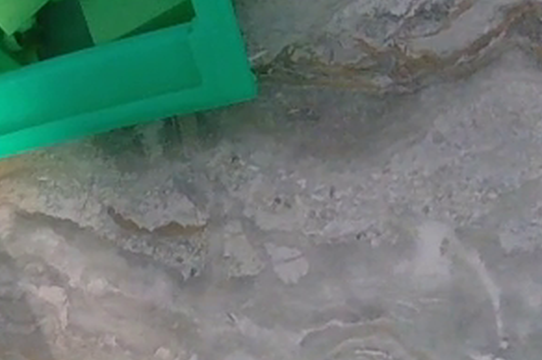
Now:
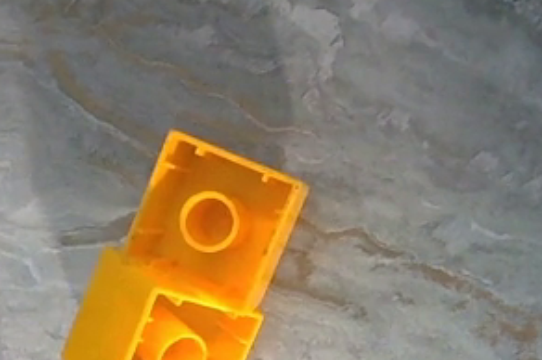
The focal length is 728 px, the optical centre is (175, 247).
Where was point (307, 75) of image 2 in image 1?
[54, 327]
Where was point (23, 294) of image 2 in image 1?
out of view
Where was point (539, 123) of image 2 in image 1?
[184, 322]
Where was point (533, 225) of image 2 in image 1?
out of view
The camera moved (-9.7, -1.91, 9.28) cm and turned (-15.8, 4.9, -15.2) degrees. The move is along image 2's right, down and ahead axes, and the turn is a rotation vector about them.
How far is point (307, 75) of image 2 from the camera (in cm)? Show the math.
Match in image 1: (54, 327)
Lens distortion: small
With the camera's turn undone = (54, 327) rotated by (15.8, -4.9, 15.2) degrees = (-3, 82)
Shift in x = -3 - 307 = -310 px
Pixels from centre = -3 - 175 = -178 px
Depth = (focal length · move right - pixels from centre · move ahead) / shift = (728 · (-9.7) - (-178) · 9.28) / (-310) = (-7061.6 - (-1651.84)) / (-310) = -5409.76 / (-310) = 17.5 cm
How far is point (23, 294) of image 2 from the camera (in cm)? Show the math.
Match in image 1: out of view, so can't triangulate
Depth by eye ≈ 19.7 cm
